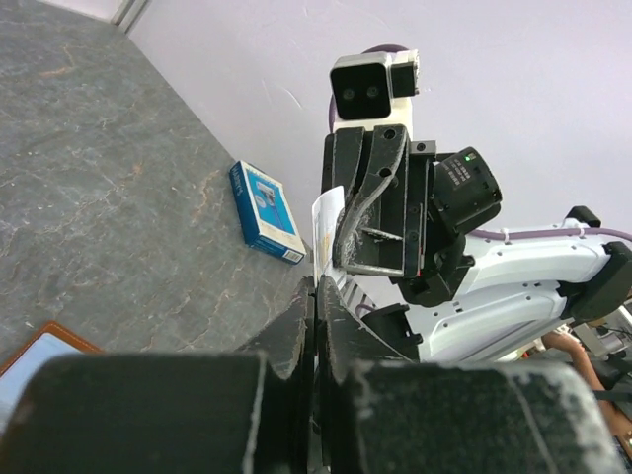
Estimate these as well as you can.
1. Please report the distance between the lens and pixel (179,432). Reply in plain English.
It's about 3.0cm away.
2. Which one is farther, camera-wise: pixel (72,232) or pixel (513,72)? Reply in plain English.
Probably pixel (513,72).
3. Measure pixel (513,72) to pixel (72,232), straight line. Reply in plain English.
Around 69.2cm.
